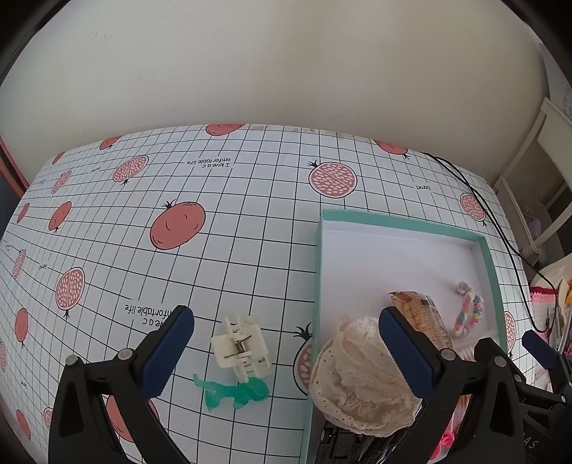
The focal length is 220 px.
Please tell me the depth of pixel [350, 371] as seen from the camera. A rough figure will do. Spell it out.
Ten centimetres.

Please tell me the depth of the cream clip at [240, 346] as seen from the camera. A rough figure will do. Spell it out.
Thirteen centimetres.

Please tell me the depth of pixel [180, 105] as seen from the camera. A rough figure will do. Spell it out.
Thirty-four centimetres.

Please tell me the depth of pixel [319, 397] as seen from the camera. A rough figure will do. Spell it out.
Eleven centimetres.

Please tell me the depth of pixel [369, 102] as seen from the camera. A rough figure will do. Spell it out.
Thirty-one centimetres.

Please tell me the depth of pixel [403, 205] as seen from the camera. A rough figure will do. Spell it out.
Twenty-five centimetres.

